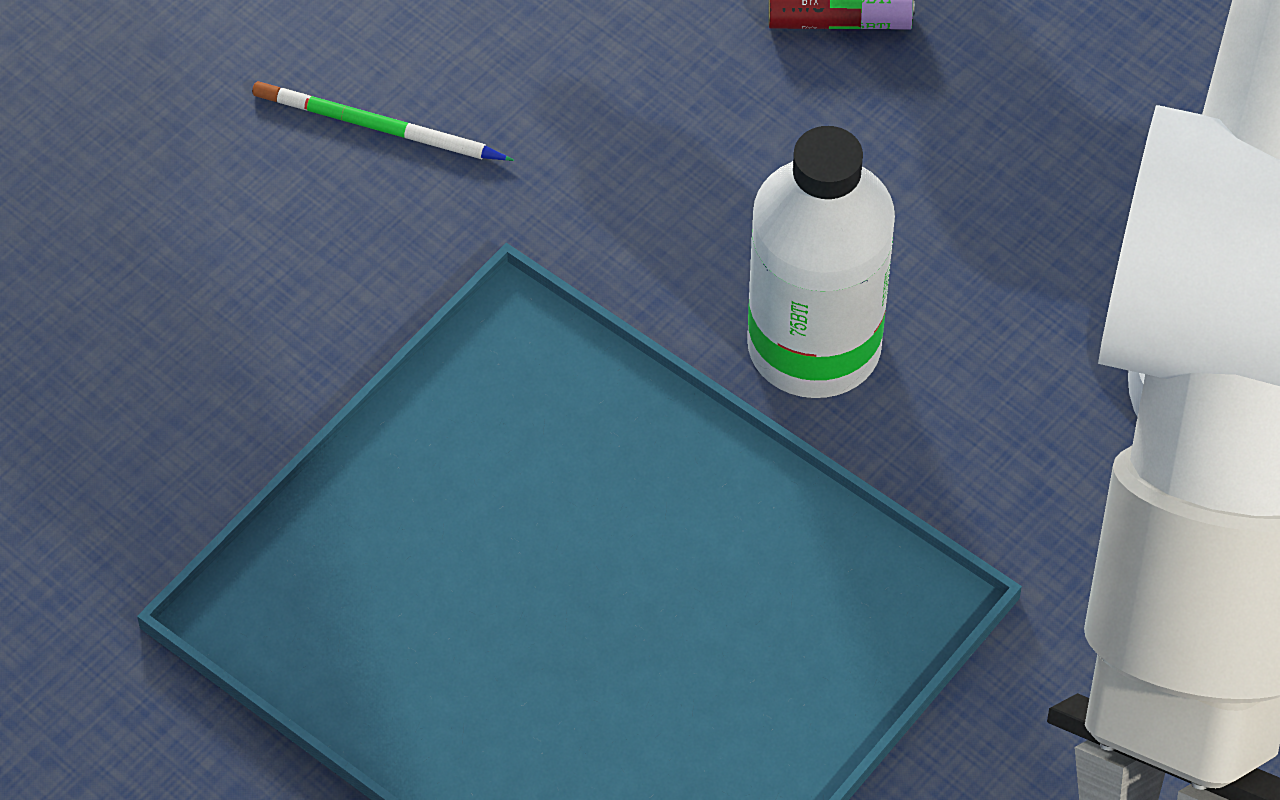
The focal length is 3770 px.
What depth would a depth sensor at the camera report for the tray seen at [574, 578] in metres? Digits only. 1.69
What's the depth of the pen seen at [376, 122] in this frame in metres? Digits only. 1.82
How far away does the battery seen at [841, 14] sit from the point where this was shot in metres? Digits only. 1.84
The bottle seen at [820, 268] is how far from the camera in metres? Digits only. 1.65
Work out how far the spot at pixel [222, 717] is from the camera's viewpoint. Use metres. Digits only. 1.65
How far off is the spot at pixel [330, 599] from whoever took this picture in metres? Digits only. 1.68
